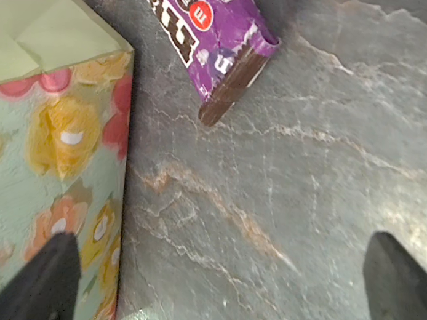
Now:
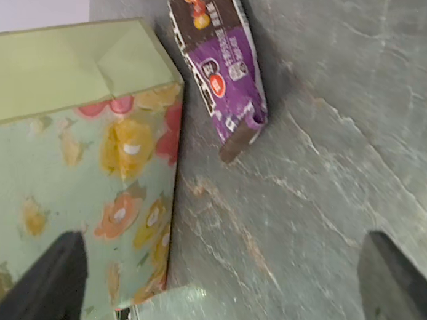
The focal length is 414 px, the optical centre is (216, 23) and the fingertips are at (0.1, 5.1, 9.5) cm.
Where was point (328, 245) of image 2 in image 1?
[376, 188]
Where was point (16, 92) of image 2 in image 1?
out of view
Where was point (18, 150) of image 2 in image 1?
out of view
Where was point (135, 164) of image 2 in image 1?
[76, 158]
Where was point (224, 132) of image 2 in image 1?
[210, 80]
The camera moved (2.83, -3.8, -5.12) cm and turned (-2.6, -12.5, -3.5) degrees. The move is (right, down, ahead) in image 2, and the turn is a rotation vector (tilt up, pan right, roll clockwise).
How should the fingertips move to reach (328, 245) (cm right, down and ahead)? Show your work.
Match in image 1: (376, 188)
Lens distortion: small
With the camera's turn undone = (376, 188) rotated by (2.6, 12.5, 3.5) degrees = (475, 197)
Shift in x = 475 - 328 = 147 px
Pixels from centre = 475 - 216 = 259 px
Depth = (focal length * move right - pixels from centre * move ahead) / shift = (414 * 2.83 - 259 * (-5.12)) / 147 = (1171.62 - (-1326.08)) / 147 = 2497.7 / 147 = 17.0 cm
Right of the camera: about 4.6 cm
Down from the camera: about 8.5 cm
From the fingertips = (right, down, depth) - fingertips = (4.6, 8.5, 17.0) - (0.1, 5.1, 9.5) = (4.5, 3.4, 7.5) cm
Would closing now pinch that exact spot? no
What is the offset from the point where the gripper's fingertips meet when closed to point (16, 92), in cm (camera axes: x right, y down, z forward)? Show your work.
Match in image 1: out of view, so can't triangulate
Estimated depth: about 27.7 cm
Right of the camera: about -13.4 cm
Down from the camera: about 4.3 cm
From the fingertips = (right, down, depth) - fingertips = (-13.4, 4.3, 27.7) - (0.1, 5.1, 9.5) = (-13.5, -0.8, 18.2) cm
Would closing now pinch that exact spot? no
